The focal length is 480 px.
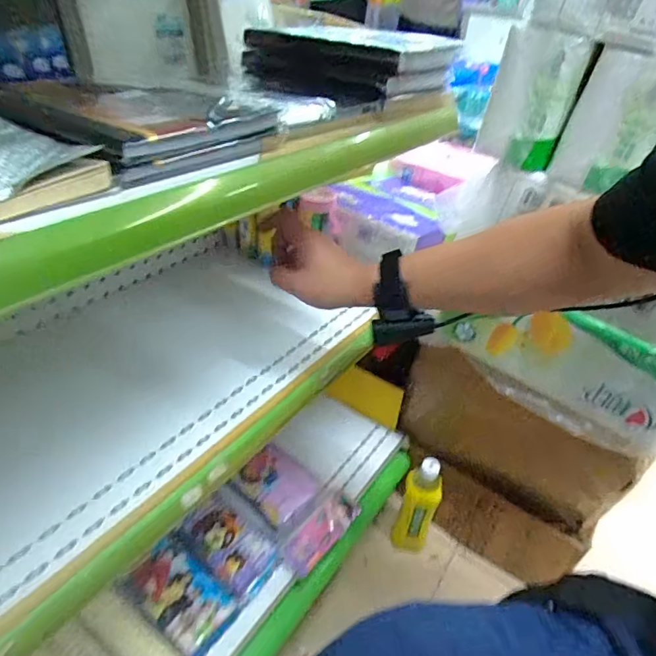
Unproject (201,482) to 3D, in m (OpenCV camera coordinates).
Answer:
(-0.122, 0.149, 0.461)

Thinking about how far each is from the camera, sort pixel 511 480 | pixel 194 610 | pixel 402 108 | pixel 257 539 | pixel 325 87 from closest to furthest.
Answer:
pixel 325 87 → pixel 402 108 → pixel 194 610 → pixel 257 539 → pixel 511 480

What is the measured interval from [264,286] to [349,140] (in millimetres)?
339

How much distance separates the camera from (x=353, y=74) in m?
0.476

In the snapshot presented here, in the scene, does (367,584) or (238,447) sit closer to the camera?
(238,447)

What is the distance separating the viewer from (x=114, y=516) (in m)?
0.421

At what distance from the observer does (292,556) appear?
27.57 inches

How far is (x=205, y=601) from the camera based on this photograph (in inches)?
24.37

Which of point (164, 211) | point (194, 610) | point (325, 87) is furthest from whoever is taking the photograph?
point (194, 610)

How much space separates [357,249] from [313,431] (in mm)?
335

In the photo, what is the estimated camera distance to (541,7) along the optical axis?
1.598 feet

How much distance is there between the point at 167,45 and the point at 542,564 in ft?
3.188

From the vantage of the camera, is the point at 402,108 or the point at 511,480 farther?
the point at 511,480

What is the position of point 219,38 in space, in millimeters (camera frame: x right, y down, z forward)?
(-175, -468, 771)

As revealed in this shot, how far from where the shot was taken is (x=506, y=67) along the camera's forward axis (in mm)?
522

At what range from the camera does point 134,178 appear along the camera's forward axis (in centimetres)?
30.2

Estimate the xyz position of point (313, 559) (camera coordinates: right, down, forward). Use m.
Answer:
(-0.022, 0.346, 0.713)

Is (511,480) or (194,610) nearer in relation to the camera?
(194,610)

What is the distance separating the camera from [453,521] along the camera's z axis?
0.916m

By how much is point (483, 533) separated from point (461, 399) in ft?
0.879

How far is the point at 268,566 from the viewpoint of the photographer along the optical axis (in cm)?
67.2

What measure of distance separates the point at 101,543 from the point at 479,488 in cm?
68.5

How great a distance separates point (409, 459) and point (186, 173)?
0.748 m
